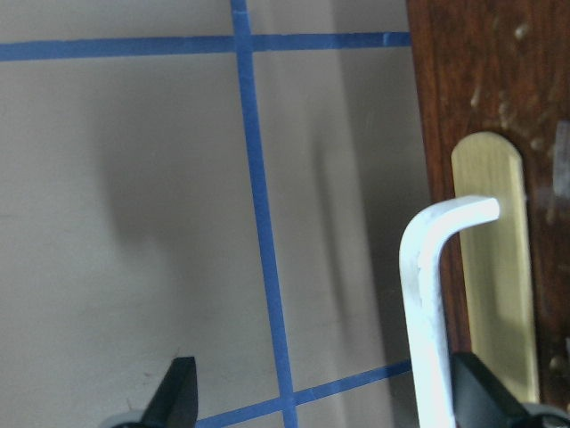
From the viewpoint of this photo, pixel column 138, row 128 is 25 cm away.
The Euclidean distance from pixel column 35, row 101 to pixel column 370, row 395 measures 31 cm.
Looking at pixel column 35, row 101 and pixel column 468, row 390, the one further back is pixel column 35, row 101.
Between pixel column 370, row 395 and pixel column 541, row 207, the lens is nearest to pixel column 541, row 207.
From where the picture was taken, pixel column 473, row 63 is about 16 cm away.
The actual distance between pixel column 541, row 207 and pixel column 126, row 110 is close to 22 cm.
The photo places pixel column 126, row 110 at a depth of 25 cm.
